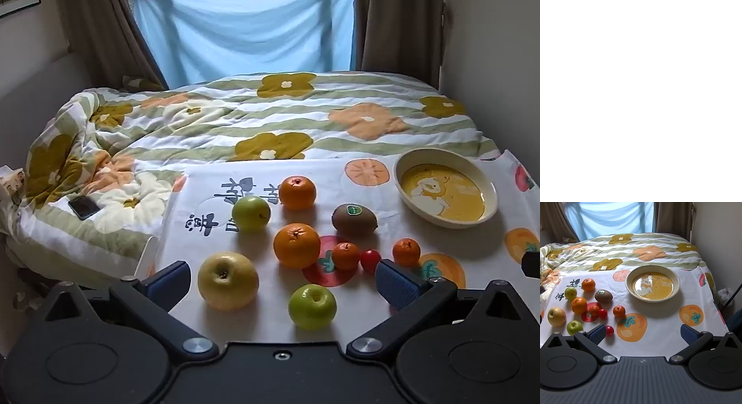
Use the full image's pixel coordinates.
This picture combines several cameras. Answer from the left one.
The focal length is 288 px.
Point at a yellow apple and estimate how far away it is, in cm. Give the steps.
Position in the image: (227, 280)
Edge pixels: (197, 288), (257, 274)
Span in the image = √((257 - 197)² + (288 - 274)²) = 62 px
Actual span ≈ 7.0 cm
Distance = focal length × actual span / span in the image = 288 × 7.0 / 62 = 32.5 cm
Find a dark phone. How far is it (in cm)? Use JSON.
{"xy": [84, 206], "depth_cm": 76.5}
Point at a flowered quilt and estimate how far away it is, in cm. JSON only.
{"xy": [248, 115], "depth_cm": 110.4}
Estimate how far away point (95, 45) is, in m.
1.268
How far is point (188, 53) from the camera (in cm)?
151.7
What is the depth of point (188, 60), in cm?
155.1
